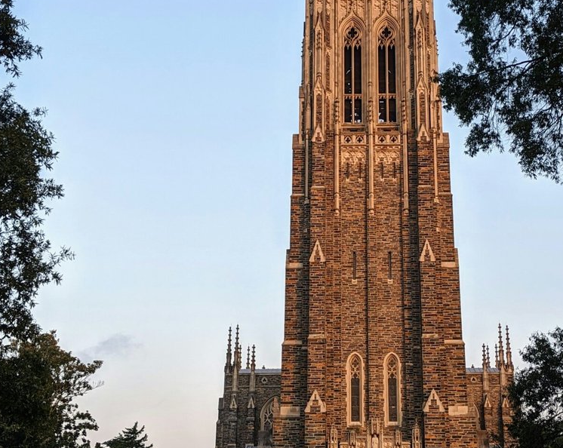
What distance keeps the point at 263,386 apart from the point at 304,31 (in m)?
24.8

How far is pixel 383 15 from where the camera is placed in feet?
157

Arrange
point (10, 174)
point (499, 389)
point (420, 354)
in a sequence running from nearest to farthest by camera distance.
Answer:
point (10, 174) → point (420, 354) → point (499, 389)

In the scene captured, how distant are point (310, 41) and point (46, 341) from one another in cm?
1861

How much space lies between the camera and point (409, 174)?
4382 centimetres

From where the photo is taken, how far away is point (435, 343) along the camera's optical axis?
4040 centimetres

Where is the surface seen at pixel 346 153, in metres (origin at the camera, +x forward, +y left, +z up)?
(44.96, -3.10, 3.32)

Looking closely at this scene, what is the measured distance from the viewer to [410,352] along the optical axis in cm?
4126

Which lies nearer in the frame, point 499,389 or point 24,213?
point 24,213

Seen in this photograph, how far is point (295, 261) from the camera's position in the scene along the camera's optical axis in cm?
4346

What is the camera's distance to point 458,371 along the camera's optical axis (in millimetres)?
40416

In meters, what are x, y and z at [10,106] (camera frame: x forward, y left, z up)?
(14.43, 3.92, 1.72)

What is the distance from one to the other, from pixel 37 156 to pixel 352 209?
30.7m

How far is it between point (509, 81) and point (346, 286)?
33.0 metres

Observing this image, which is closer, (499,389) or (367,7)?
(367,7)

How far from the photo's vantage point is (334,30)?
47242 mm

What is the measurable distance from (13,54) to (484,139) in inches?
299

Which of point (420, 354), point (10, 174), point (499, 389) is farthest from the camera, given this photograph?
point (499, 389)

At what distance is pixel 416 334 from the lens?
41.3 metres

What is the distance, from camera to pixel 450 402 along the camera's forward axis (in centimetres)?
4007

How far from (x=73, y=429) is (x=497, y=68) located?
3565cm

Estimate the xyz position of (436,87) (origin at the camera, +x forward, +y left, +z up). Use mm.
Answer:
(44640, -7320, 6423)

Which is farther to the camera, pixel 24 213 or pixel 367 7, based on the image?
pixel 367 7
